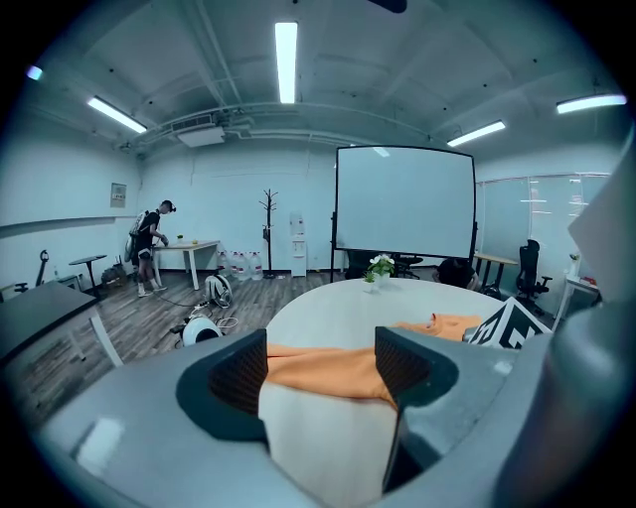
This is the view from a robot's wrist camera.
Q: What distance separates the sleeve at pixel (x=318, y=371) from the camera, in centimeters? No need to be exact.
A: That's 23 centimeters.
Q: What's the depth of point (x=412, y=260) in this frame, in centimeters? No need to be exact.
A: Somewhere near 282 centimeters.
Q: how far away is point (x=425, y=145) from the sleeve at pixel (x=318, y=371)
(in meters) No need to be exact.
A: Estimated: 4.80 meters.
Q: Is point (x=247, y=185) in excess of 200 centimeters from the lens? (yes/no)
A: yes
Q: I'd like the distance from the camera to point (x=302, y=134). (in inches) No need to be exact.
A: It's roughly 89 inches from the lens.
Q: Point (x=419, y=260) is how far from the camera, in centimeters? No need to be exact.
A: Around 276 centimeters.
